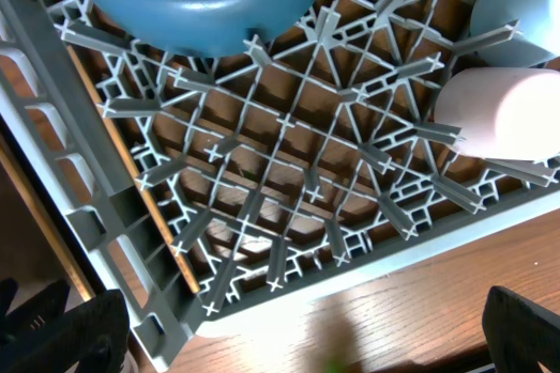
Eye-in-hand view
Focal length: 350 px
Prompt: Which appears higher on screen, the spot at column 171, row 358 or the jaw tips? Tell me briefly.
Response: In the photo, the jaw tips appear higher than the spot at column 171, row 358.

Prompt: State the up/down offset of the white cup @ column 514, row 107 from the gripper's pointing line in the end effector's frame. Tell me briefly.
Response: Estimate: 3 cm up.

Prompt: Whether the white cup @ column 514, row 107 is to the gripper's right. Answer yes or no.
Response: yes

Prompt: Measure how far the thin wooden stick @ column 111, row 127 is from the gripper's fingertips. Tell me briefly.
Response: About 28 cm from the thin wooden stick @ column 111, row 127.

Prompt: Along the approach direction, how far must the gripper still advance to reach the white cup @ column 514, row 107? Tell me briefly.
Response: The white cup @ column 514, row 107 is 15 cm ahead.

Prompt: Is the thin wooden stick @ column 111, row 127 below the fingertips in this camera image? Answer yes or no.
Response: No.

